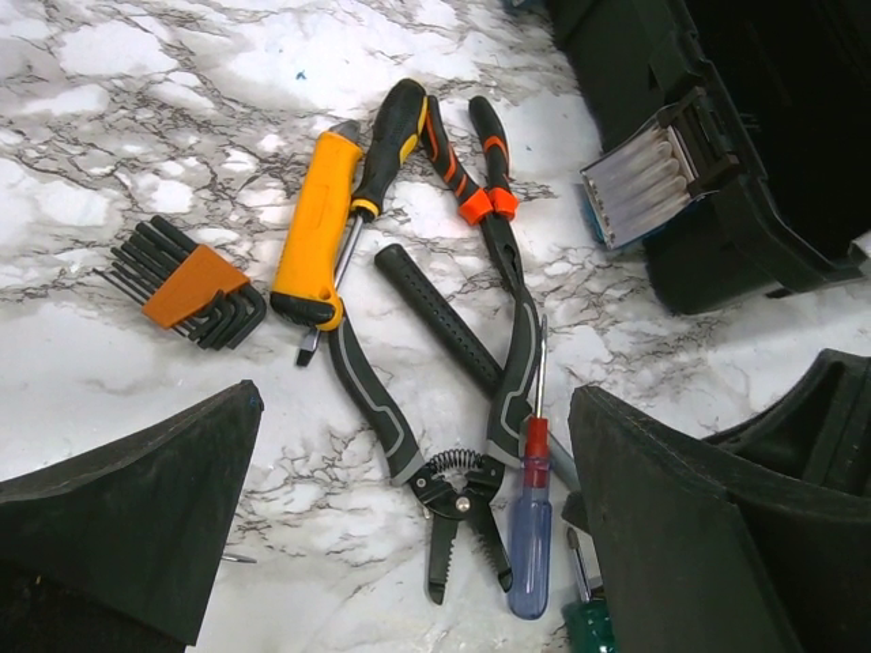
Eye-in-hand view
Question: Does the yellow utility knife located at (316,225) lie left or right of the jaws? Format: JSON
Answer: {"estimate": "left"}

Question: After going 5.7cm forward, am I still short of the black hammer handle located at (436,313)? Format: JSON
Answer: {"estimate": true}

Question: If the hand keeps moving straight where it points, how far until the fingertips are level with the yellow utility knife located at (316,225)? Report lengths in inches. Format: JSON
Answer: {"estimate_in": 5.9}

